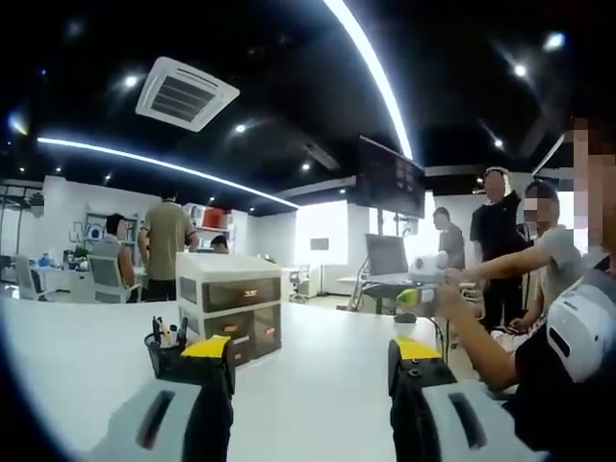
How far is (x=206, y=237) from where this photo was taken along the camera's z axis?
4.932 meters

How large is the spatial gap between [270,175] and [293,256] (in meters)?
2.260

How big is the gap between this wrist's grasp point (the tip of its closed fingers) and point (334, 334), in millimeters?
552

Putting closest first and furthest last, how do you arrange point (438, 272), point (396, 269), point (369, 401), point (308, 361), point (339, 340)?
point (369, 401)
point (438, 272)
point (308, 361)
point (339, 340)
point (396, 269)

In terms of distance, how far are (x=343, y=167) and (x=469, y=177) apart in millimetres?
2963

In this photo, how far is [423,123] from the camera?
2.181 metres

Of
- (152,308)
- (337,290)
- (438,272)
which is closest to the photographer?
(438,272)

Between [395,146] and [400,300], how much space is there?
3.499m

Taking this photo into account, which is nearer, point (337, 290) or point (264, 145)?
point (264, 145)

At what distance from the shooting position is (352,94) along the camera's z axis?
6.424ft

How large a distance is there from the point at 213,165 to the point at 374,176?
3715mm

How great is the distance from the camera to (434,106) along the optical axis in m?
1.778

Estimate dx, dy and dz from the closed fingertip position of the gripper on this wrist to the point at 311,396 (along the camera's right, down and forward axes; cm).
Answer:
(0.2, 22.1, 16.6)

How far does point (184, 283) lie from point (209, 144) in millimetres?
3382

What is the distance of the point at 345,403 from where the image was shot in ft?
0.867

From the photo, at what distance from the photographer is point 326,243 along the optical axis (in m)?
5.312

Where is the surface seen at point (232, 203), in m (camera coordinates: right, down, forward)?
(-2.283, -1.178, 5.480)

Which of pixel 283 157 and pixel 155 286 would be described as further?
pixel 283 157

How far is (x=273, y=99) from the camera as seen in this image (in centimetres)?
205.4

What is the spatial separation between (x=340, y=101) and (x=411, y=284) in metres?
2.565

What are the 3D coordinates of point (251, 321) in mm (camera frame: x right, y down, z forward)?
(-133, 172, 414)

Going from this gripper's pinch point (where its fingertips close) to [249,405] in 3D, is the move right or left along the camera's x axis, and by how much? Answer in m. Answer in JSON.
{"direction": "left", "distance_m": 0.100}

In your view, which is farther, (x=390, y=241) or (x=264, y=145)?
(x=264, y=145)

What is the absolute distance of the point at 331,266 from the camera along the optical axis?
5.205 metres

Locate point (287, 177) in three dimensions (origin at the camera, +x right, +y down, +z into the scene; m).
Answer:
(-0.554, -1.528, 4.458)

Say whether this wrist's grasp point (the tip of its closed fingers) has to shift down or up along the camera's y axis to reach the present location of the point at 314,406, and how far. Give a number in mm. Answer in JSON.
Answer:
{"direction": "down", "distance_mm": 219}

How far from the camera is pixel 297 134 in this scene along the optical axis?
9.413ft
